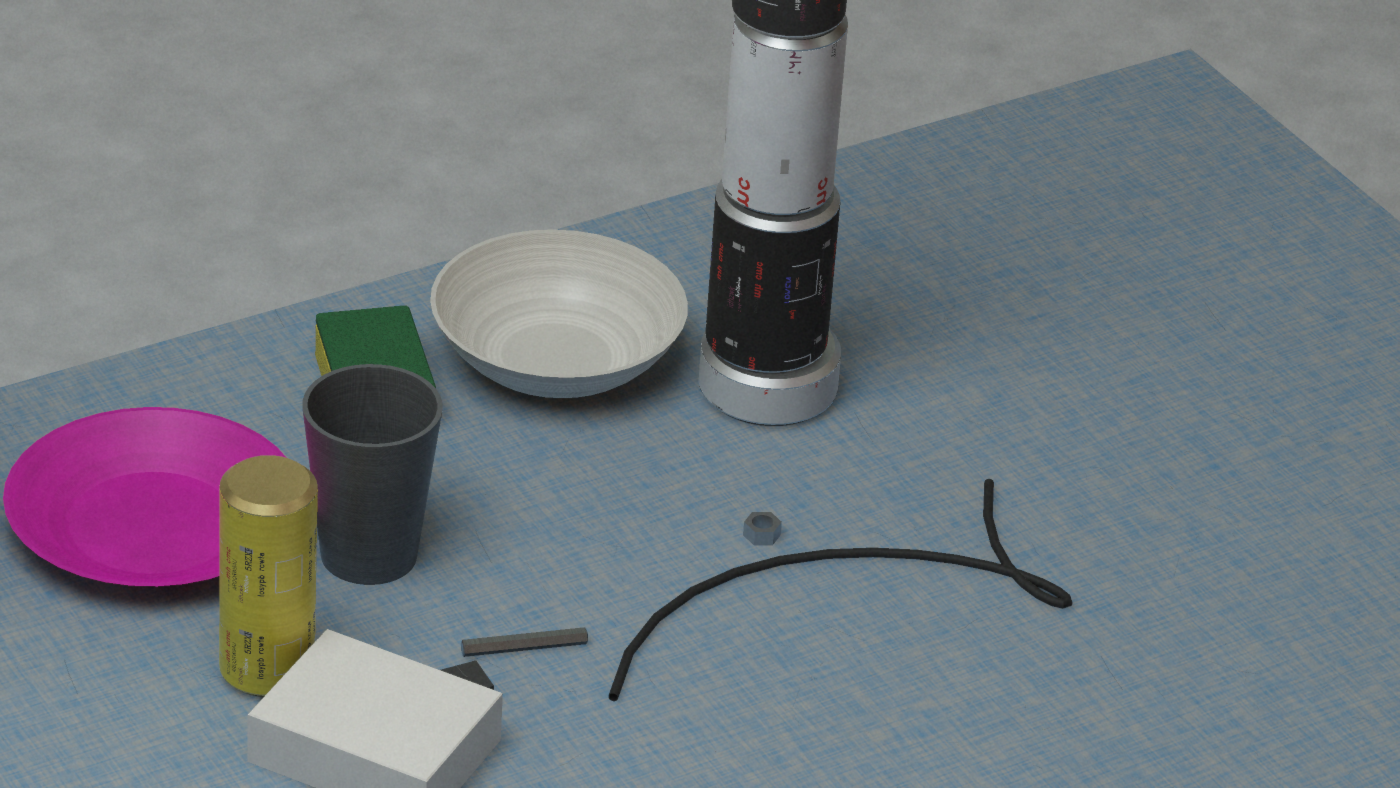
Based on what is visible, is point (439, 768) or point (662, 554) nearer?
point (439, 768)

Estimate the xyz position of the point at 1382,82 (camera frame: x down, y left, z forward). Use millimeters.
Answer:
(-296, -649, 4686)

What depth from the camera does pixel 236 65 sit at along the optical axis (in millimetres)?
4592

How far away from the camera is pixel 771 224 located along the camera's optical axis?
288.9cm

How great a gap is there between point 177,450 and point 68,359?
1.32 meters

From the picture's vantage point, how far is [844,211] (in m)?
3.16

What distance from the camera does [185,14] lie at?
4659mm

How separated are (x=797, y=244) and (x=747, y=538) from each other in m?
0.18

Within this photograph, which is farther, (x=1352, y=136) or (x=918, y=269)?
(x=1352, y=136)

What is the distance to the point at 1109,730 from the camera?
9.043 feet

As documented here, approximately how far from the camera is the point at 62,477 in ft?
9.41

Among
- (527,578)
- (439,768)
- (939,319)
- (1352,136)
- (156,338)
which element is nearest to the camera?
(439,768)

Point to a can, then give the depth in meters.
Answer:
(783,120), 2.849 meters

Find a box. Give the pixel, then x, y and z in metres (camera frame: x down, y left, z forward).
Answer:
(372, 721), at (0.177, 0.177, 2.671)

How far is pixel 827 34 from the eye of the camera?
111.38 inches

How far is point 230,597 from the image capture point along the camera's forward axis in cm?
270.1

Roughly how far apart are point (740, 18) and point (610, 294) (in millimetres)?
276

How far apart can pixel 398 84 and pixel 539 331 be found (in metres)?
1.58

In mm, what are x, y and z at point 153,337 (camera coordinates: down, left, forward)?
(-49, 470, 4234)
